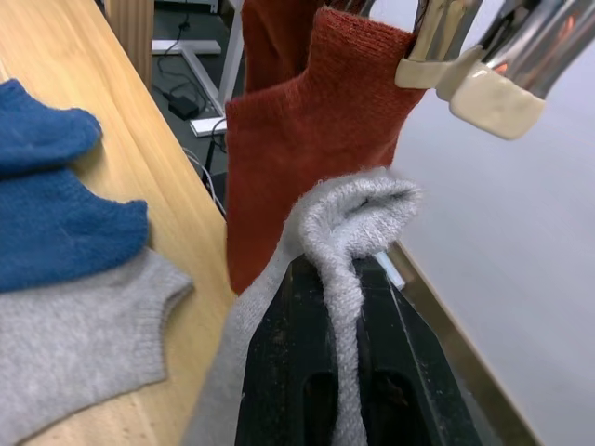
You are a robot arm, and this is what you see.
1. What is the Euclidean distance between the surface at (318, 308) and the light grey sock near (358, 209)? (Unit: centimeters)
2.9cm
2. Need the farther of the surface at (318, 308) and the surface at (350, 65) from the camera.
the surface at (350, 65)
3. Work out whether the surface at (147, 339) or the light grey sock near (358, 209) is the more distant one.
the surface at (147, 339)
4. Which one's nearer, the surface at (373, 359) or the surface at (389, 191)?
the surface at (373, 359)
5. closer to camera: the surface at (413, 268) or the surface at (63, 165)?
the surface at (63, 165)
